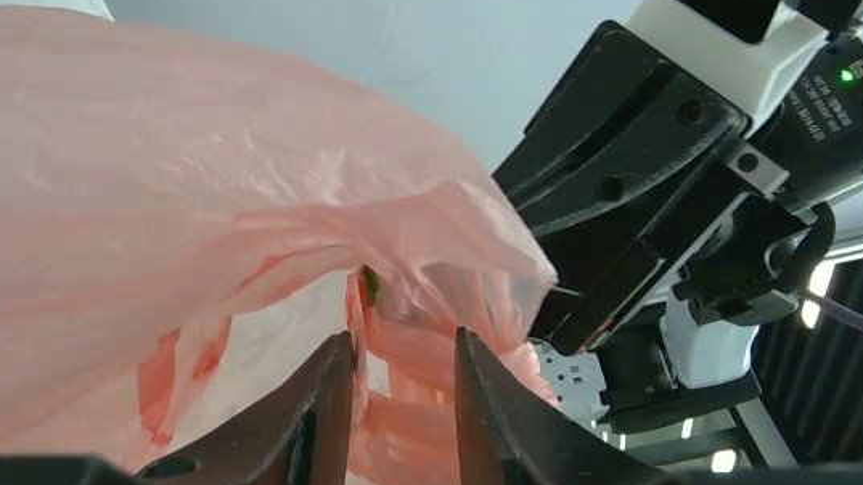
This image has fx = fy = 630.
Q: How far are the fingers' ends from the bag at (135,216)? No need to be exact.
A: 7 centimeters
